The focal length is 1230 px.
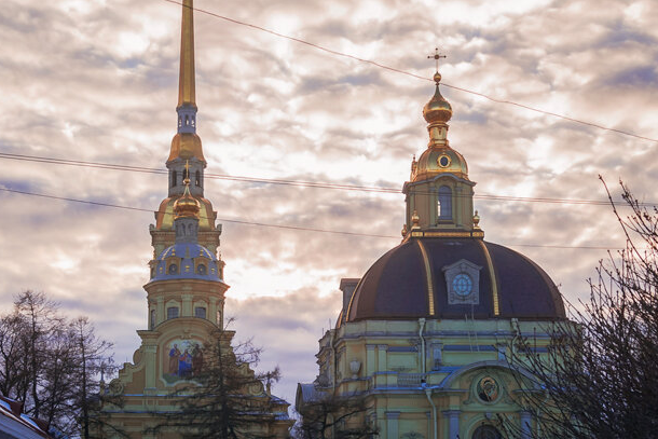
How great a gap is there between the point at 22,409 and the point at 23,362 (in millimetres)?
20111

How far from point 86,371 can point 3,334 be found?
18.6ft

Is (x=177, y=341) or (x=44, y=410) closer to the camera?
(x=44, y=410)

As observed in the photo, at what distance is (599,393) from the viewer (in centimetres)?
809

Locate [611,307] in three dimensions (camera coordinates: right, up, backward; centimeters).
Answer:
(193, -61, -859)

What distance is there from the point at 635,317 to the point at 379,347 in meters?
64.9

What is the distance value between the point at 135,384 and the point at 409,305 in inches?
715

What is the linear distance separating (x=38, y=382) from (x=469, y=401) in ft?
91.9

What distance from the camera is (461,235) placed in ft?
259

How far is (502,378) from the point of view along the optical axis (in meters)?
67.8

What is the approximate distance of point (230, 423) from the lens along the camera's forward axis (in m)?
56.5

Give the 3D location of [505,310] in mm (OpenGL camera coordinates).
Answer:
(10244, -5287, -72515)

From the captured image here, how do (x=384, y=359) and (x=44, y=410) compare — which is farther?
(x=384, y=359)

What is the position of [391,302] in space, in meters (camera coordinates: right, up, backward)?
(3.69, -4.97, -74.00)

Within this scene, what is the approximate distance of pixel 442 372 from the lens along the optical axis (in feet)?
235

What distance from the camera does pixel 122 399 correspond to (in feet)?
245

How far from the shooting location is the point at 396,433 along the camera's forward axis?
70107mm

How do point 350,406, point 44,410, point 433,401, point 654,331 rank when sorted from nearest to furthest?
point 654,331 < point 44,410 < point 350,406 < point 433,401

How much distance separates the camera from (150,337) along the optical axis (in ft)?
254

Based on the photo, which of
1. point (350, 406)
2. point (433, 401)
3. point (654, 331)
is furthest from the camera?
point (433, 401)

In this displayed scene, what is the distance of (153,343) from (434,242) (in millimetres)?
18700

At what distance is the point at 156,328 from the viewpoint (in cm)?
7676

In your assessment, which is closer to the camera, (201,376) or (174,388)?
(201,376)
